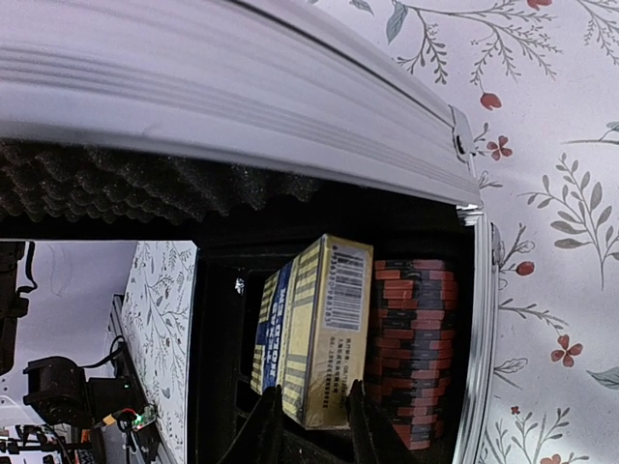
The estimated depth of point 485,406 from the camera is 10.9 centimeters.
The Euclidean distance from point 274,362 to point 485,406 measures 9.1 centimeters.
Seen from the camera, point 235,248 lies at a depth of 19.2 centimeters.
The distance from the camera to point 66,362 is 32.2 centimeters.
